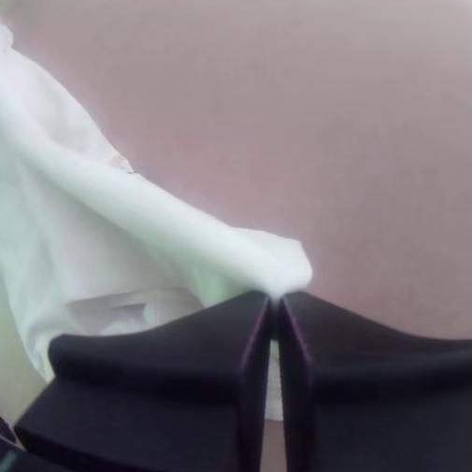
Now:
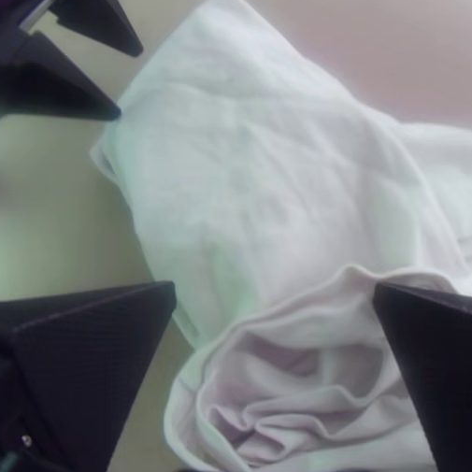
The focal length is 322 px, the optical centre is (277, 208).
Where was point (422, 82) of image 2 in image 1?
[179, 84]
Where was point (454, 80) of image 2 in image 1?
[214, 67]
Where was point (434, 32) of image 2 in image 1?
[198, 18]
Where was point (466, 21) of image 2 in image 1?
out of view
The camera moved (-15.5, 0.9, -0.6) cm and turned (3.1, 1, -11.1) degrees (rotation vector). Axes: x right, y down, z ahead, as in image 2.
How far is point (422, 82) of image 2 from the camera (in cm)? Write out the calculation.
Match in image 1: (179, 84)
Lens distortion: too large to triangulate
Depth by eye ~ 20.0 cm
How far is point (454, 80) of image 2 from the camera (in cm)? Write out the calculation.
Match in image 1: (214, 67)
Lens distortion: too large to triangulate
Depth by eye ~ 19.6 cm
